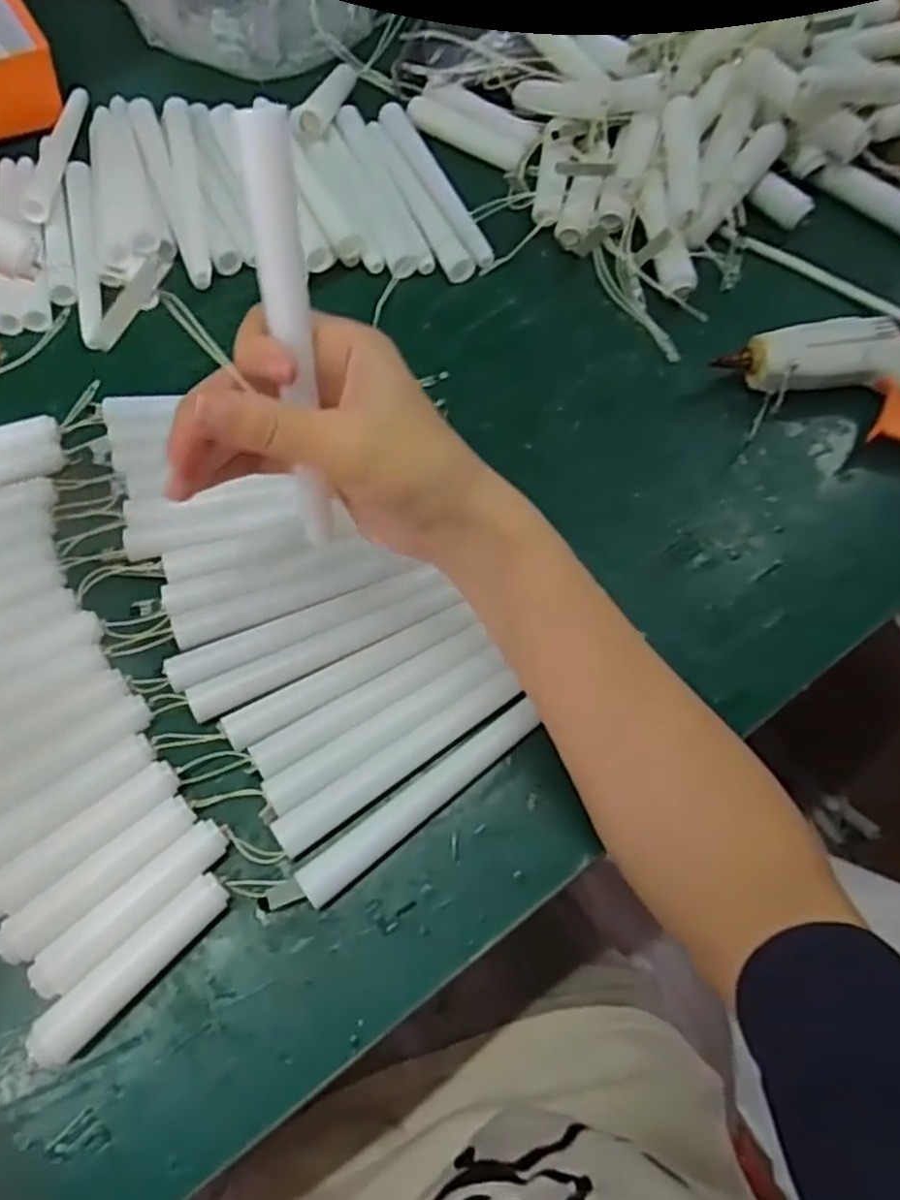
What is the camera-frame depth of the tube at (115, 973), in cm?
30.9
